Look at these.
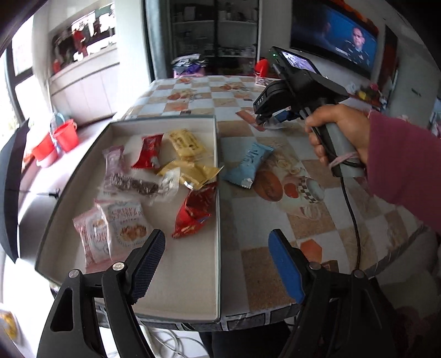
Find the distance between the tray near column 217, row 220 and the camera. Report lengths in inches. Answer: 5.7 inches
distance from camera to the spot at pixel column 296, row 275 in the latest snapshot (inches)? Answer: 2.7 inches
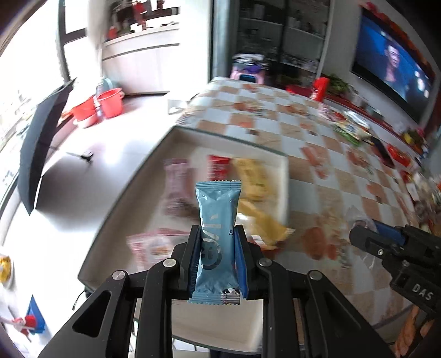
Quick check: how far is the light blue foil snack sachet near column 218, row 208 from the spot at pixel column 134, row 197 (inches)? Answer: 6.1 inches
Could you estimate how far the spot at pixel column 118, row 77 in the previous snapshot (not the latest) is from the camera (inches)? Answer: 47.6 inches
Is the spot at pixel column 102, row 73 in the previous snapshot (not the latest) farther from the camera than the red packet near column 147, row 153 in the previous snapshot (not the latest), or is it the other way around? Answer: the spot at pixel column 102, row 73 in the previous snapshot (not the latest)
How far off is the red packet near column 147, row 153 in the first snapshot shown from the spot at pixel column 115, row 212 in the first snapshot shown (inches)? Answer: 4.1 inches
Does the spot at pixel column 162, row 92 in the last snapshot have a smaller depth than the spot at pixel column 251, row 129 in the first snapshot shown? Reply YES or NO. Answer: NO
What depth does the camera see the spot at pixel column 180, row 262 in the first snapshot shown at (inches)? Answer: 5.8 inches
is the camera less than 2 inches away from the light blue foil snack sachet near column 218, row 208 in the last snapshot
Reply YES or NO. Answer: NO
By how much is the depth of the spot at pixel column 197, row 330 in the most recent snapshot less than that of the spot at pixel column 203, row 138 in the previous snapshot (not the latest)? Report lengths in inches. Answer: 5.4 inches
